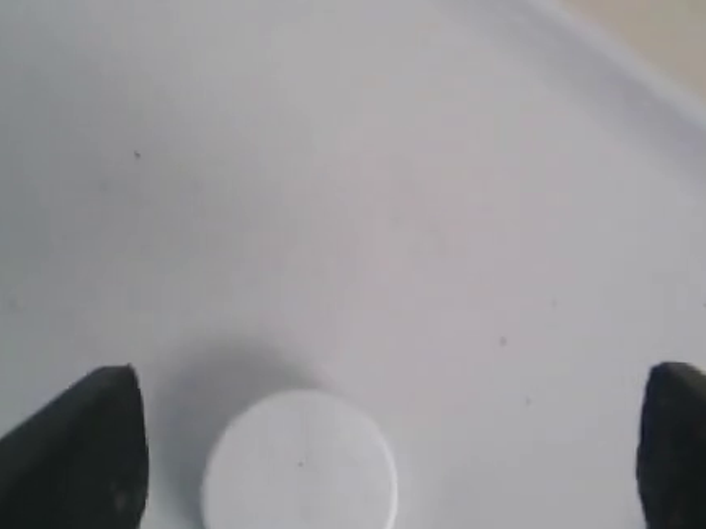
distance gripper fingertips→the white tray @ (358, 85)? Roughly 0.137 meters.
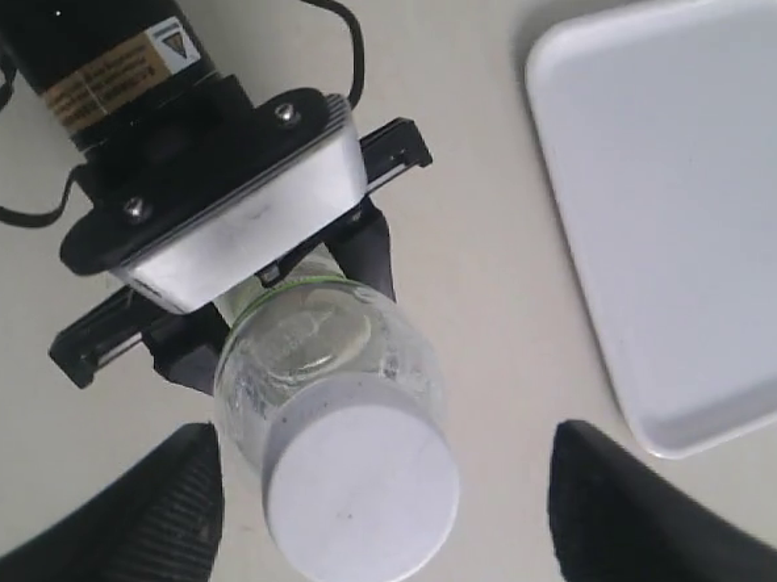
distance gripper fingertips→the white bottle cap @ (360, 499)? Roughly 0.010 meters.
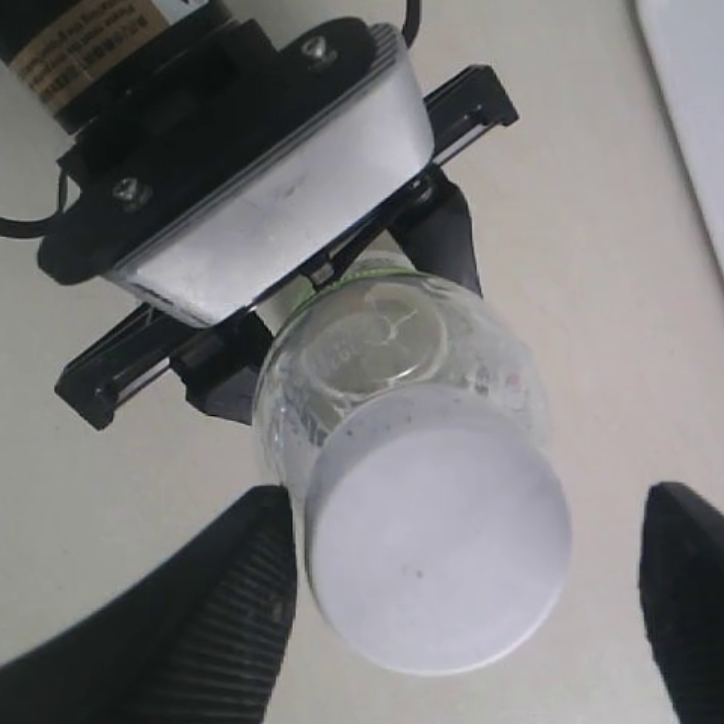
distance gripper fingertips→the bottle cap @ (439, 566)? Roughly 0.016 meters.
